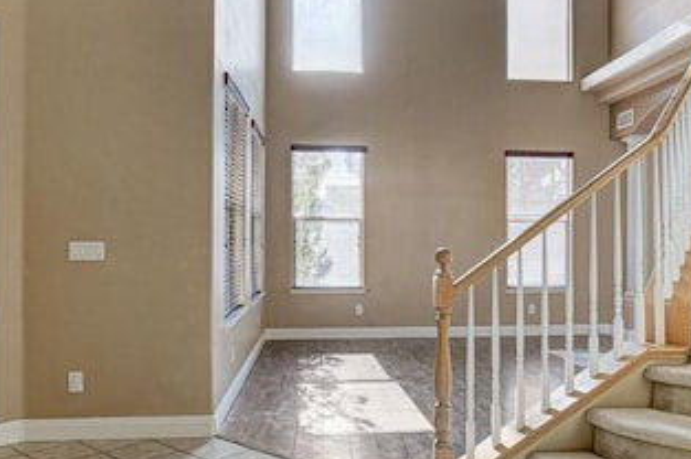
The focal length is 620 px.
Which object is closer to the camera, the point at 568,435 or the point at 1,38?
the point at 568,435

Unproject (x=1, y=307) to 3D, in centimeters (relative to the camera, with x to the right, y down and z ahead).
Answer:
(-193, 45, 371)

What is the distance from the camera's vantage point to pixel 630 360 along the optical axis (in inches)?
98.1

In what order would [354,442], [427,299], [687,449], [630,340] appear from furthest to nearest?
[427,299] > [354,442] > [630,340] > [687,449]

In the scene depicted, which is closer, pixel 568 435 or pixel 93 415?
pixel 568 435

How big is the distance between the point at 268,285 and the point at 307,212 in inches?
37.7

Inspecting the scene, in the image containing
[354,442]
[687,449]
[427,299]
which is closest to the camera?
[687,449]

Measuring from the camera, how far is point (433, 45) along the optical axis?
739cm

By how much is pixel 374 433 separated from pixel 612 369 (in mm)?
1683

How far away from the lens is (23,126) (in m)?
3.79

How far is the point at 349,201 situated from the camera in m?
7.35

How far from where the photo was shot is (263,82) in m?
7.00

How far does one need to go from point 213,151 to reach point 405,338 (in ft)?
13.2

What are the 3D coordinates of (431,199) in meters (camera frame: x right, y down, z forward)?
(1.05, -0.35, 7.33)

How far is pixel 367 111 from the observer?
732 cm

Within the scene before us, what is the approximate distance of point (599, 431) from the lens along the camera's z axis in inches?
93.6

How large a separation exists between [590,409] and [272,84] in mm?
5707

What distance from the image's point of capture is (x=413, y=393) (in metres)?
4.66

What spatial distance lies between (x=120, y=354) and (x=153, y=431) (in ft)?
1.63

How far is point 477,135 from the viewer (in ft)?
24.3

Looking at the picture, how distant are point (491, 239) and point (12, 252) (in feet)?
16.9

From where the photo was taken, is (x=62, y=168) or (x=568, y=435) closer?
(x=568, y=435)

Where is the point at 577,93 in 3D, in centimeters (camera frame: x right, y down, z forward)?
(289, -167, 749)
